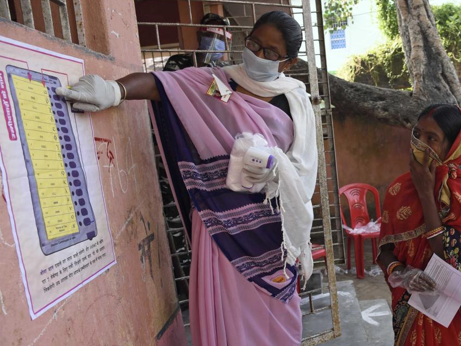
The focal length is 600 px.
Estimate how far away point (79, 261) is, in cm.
148.4
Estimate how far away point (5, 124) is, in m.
1.30
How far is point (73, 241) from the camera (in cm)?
146.8
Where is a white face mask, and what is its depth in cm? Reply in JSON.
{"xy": [259, 67], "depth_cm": 189.7}
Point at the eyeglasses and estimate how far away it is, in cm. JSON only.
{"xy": [265, 50], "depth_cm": 189.1}
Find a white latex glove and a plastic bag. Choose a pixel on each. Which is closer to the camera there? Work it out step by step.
White latex glove: pixel (92, 93), depth ≈ 155.5 cm
Plastic bag: pixel (239, 162), depth ≈ 175.0 cm
Depths: 155.5 < 175.0
Closer to the camera: white latex glove
